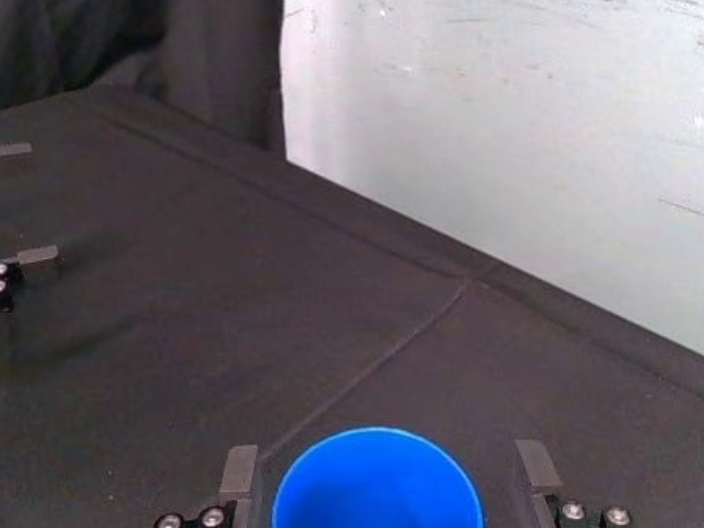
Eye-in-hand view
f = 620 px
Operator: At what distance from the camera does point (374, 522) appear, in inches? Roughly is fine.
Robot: Roughly 10 in.
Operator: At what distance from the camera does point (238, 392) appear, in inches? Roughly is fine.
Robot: Roughly 14 in.
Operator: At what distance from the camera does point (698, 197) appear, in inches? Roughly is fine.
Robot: Roughly 24 in.
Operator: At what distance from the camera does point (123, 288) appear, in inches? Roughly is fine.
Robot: Roughly 18 in.
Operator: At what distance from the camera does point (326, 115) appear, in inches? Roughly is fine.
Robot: Roughly 38 in.
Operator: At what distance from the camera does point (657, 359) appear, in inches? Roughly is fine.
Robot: Roughly 15 in.
